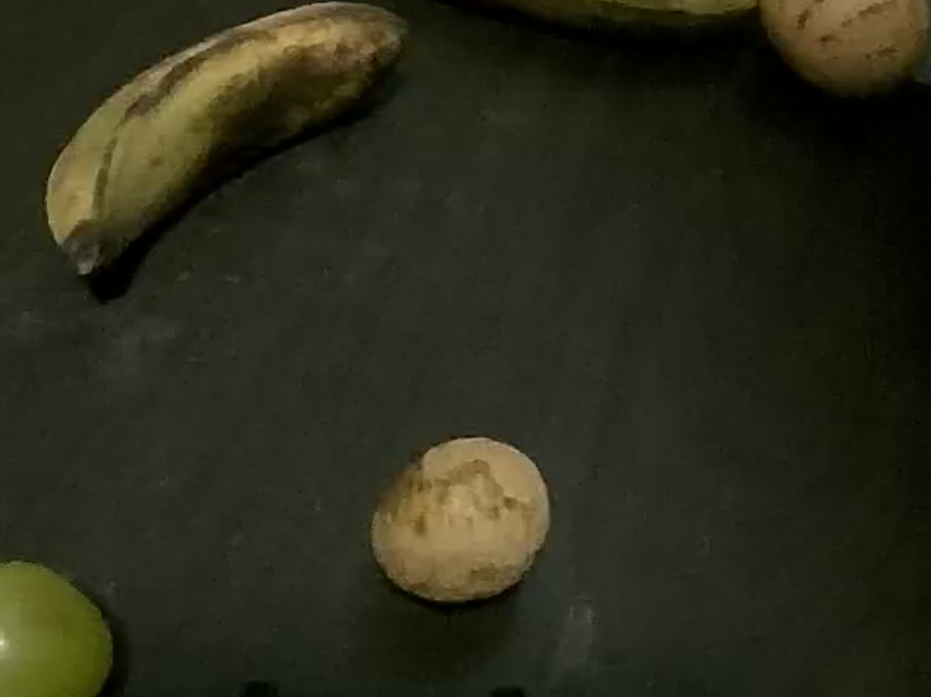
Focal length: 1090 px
Suppose a leash fixed at the camera lets a toy go as far as the browner banana at most. Could the toy get to the green grape near (25, 640)?
[1] yes
[2] no
=> 1
Which appears later when sweeping across the photo from left to right, the browner banana or the green grape near (25, 640)?
[1] the green grape
[2] the browner banana
=> 2
Suppose the green grape near (25, 640) is to be moved into the browner banana's column of the photo. Is the needed shift toward the right?
[1] no
[2] yes
=> 2
If this were one lens of a stereo pair, which would show the smaller disparity between left and right images: the browner banana or the green grape near (25, 640)?
[1] the green grape
[2] the browner banana
=> 2
Trimming the picture strip by strip from its bottom, does the green grape near (25, 640) survive longer than the browner banana?
[1] yes
[2] no
=> 2
